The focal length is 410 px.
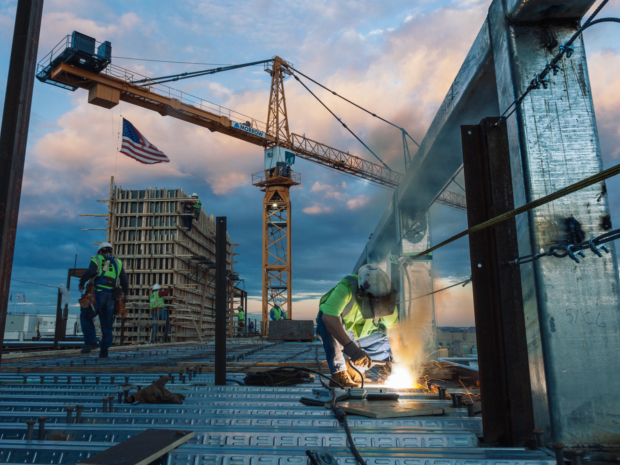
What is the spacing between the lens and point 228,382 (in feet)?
12.3

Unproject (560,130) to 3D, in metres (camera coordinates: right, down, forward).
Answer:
(1.42, -0.58, 2.30)

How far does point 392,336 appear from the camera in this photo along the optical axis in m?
4.66

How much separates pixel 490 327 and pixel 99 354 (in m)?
7.05

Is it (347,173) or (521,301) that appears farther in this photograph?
(347,173)

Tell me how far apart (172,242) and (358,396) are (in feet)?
58.6

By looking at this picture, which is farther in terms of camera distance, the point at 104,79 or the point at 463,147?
the point at 104,79

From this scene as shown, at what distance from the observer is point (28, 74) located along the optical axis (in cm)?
443

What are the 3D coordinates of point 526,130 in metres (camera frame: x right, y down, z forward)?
(1.23, -0.58, 2.31)

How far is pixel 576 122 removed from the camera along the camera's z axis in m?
2.30

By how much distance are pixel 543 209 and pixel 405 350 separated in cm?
302

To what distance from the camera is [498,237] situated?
86.4 inches

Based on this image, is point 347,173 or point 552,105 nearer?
point 552,105

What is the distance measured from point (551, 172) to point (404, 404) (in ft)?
5.57

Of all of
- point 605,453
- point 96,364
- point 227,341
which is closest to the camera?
point 605,453

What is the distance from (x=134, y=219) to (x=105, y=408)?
62.4ft

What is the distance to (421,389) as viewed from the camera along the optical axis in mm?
3551

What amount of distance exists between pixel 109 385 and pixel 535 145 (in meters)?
3.78

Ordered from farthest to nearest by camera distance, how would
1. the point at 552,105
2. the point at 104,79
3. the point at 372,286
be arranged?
the point at 104,79
the point at 372,286
the point at 552,105

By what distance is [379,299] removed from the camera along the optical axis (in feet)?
12.8

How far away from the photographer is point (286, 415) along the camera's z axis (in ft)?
8.03

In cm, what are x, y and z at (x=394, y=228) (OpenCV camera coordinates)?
(166, -8, 796)

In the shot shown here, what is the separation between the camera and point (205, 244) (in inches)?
947
